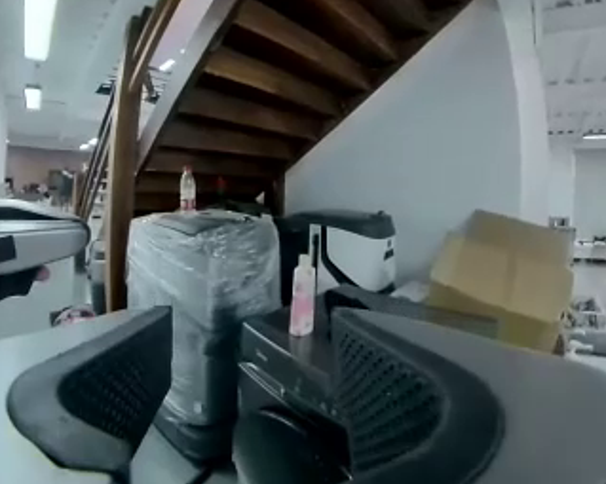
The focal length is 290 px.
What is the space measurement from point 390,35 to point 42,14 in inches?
86.51

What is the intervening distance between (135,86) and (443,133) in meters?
1.957

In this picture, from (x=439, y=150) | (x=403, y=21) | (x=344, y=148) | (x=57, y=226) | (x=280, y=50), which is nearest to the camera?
(x=57, y=226)

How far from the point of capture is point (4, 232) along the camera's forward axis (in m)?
0.131

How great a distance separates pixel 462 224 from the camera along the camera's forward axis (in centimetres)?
170.4

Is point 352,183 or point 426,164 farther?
point 352,183

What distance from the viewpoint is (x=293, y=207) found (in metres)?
2.442

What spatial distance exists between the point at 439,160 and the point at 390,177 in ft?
1.123

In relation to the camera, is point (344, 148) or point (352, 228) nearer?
point (352, 228)

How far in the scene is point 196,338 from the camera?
1086 millimetres

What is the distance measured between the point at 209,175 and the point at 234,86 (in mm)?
800

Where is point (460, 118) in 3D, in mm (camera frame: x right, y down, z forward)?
(989, -698, 1565)

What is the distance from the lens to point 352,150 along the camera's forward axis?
2013 mm

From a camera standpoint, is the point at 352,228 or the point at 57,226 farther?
the point at 352,228

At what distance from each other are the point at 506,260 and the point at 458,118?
93.5 cm

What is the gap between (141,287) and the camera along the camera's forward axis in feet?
3.968

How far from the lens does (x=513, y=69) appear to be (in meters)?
1.320

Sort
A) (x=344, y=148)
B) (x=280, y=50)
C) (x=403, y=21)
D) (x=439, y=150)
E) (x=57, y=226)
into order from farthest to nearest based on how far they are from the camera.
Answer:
(x=344, y=148), (x=439, y=150), (x=403, y=21), (x=280, y=50), (x=57, y=226)

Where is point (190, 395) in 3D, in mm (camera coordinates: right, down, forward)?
(-430, 648, 1105)

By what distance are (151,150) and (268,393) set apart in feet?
4.513

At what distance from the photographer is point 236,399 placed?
48.65 inches

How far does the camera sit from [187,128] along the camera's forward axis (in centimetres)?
150.7

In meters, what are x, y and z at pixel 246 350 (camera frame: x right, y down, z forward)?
(-0.156, 0.315, 0.825)
